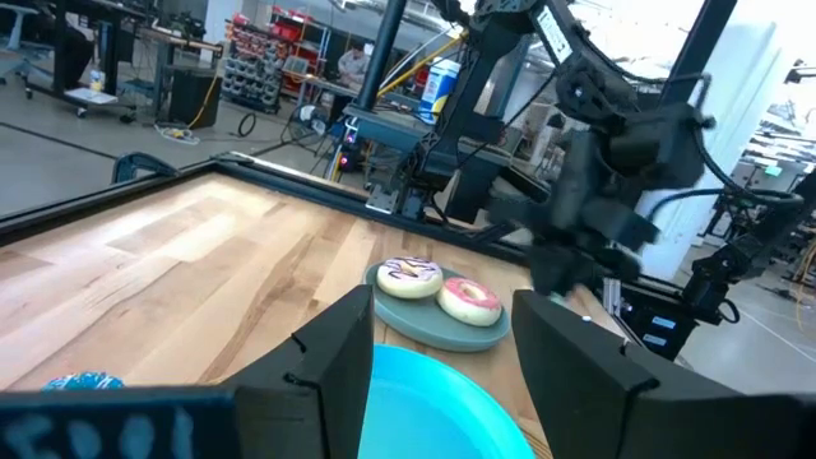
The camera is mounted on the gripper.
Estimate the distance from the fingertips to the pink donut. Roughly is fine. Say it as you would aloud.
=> Thirty-eight centimetres
